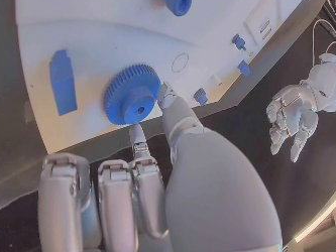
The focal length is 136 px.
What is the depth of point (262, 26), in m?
0.16
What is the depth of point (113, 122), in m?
0.12
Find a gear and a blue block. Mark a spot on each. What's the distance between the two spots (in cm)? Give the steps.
Gear: pixel (131, 95), depth ~ 11.1 cm
Blue block: pixel (62, 79), depth ~ 5.1 cm
Gap in the image plane ~ 2.0 cm
Depth gap = 11.1 - 5.1 = 6.0 cm
Total distance = sqrt(gap in the image plane**2 + depth gap**2) = sqrt(2.0**2 + 6.0**2) = 6.3 cm
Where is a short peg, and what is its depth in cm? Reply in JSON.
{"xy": [178, 0], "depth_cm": 5.6}
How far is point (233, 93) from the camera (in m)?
0.43
